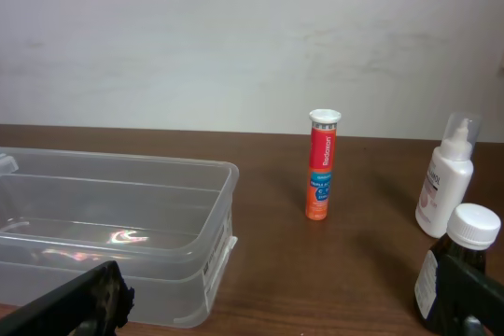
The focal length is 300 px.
the white bottle @ x=451, y=164 overall length:
14.0 cm
far object the white bottle @ x=451, y=164 vs the container @ x=74, y=209:
the container
